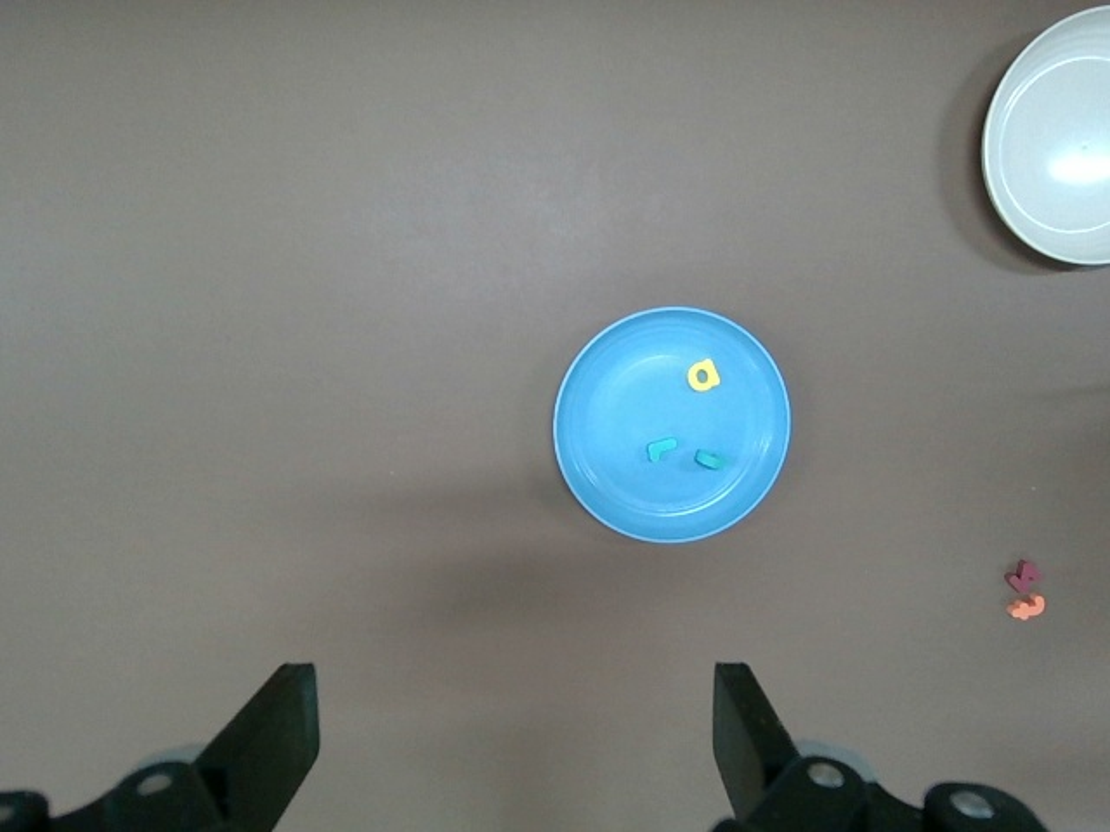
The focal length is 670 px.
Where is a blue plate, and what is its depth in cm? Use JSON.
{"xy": [630, 399], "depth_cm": 56.7}
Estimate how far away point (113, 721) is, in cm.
60.1
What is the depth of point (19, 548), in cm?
57.6
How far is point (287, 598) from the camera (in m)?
0.59
